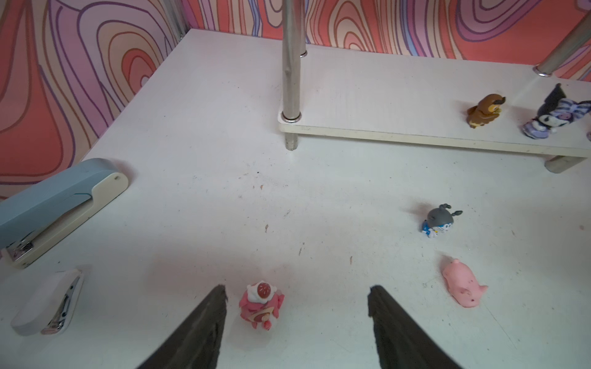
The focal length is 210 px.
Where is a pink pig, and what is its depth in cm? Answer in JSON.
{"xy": [464, 288], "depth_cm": 24.1}
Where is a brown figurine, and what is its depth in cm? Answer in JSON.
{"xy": [483, 113], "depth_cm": 28.9}
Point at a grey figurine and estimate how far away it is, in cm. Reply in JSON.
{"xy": [438, 223], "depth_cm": 26.8}
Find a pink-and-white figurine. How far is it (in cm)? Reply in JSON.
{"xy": [261, 301], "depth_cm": 20.0}
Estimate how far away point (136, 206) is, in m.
0.304
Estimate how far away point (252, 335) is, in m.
0.233
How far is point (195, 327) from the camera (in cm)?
6.9
